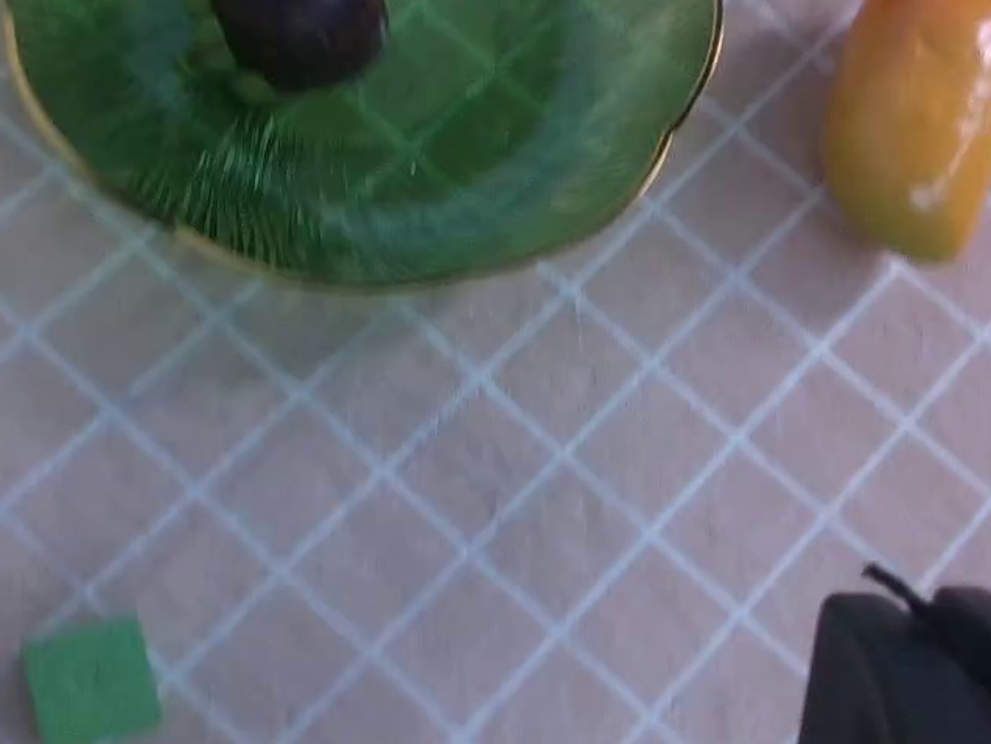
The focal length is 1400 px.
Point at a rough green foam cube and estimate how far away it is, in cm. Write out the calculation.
Pixel: (92, 687)
Edge pixels: (33, 699), (150, 671)
Size in the image = √((150 - 33)² + (699 - 671)²) = 120 px
True size ≈ 3.3 cm
Depth = focal length × true size / size in the image = 1400 × 3.3 / 120 = 38.5 cm
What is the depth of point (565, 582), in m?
0.462
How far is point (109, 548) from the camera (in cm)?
44.6
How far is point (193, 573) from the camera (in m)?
0.447
